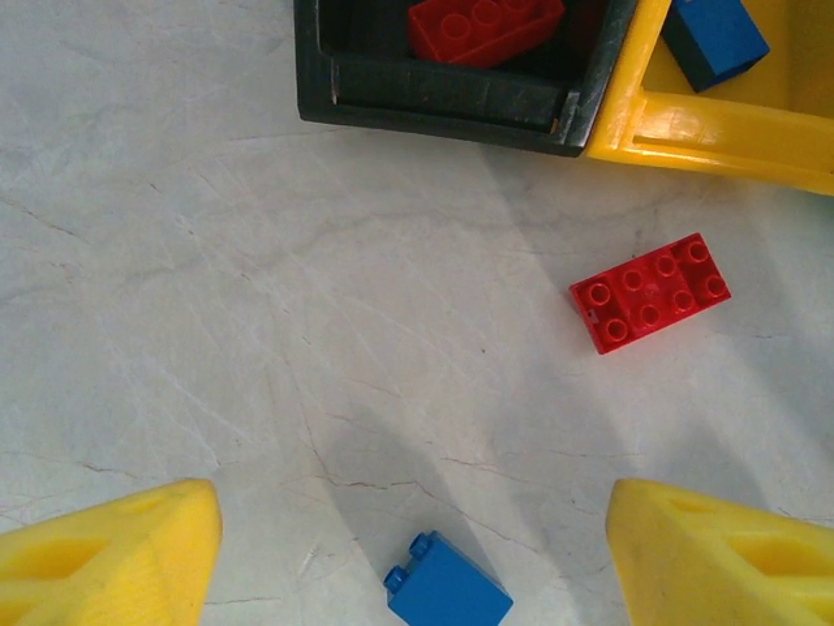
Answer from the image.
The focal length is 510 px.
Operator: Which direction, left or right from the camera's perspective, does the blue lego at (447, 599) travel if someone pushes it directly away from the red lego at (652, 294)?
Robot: Left.
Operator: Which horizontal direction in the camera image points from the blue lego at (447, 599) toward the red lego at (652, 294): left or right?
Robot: Right.
